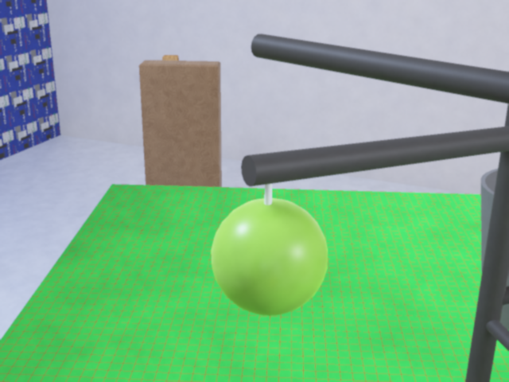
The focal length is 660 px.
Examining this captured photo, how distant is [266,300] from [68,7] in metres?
3.921

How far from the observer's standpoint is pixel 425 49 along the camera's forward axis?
123.74 inches

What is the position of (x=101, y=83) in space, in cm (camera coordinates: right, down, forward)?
(-91.6, -64.0, 392.0)

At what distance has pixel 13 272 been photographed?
2.493 m

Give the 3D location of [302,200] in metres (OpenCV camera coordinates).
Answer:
(0.060, 0.011, 0.818)

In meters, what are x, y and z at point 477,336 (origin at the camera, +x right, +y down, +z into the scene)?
(0.110, 0.071, 0.322)

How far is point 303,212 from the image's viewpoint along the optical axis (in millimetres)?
234

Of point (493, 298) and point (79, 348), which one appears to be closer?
point (493, 298)

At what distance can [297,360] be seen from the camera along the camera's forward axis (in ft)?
1.679

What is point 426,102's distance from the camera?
10.579 ft

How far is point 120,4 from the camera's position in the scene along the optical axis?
12.101 ft

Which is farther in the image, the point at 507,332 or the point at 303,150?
the point at 507,332

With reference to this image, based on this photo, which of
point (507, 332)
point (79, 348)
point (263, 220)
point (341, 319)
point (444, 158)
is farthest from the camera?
point (341, 319)

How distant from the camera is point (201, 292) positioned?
607 mm

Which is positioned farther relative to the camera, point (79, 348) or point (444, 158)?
point (79, 348)

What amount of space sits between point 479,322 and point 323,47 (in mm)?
159

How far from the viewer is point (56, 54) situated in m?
3.973

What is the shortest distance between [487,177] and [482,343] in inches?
7.05

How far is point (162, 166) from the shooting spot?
1.668m

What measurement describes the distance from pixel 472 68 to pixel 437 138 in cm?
5.2

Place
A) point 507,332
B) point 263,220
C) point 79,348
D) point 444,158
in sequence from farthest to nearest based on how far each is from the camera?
point 79,348 → point 507,332 → point 444,158 → point 263,220

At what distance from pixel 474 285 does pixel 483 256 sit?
0.168m

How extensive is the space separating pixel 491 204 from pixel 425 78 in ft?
0.554
